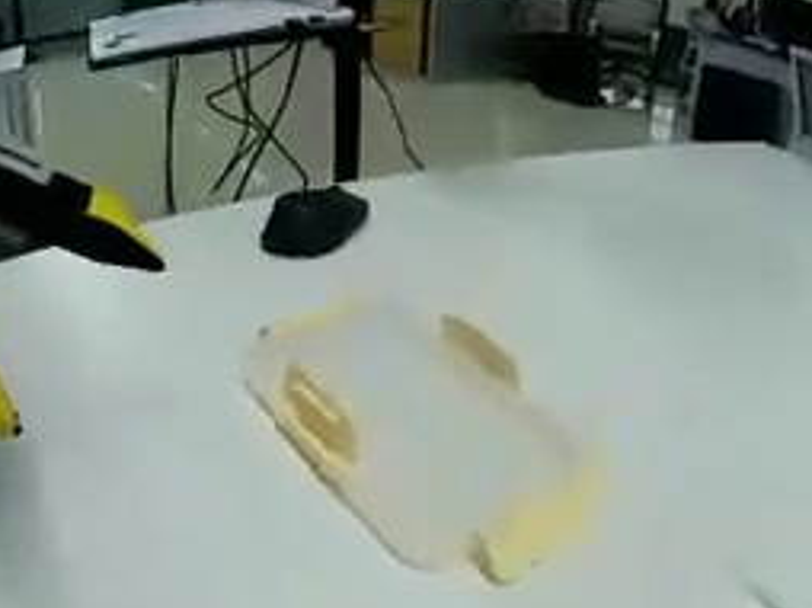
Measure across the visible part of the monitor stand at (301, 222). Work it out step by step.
Actual size: about 7.7 cm
Opposite edges: (266, 222), (366, 222)
Apparent size = 366 - 266 = 100 px
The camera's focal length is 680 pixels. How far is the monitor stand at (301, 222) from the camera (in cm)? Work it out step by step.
Depth = focal length * actual size / apparent size = 680 * 7.7 / 100 = 52.4 cm
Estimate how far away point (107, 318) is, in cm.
40.8
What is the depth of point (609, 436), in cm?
32.9
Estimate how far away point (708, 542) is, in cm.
27.0
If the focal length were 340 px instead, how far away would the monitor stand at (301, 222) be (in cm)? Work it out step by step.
Depth = focal length * actual size / apparent size = 340 * 7.7 / 100 = 26.2 cm
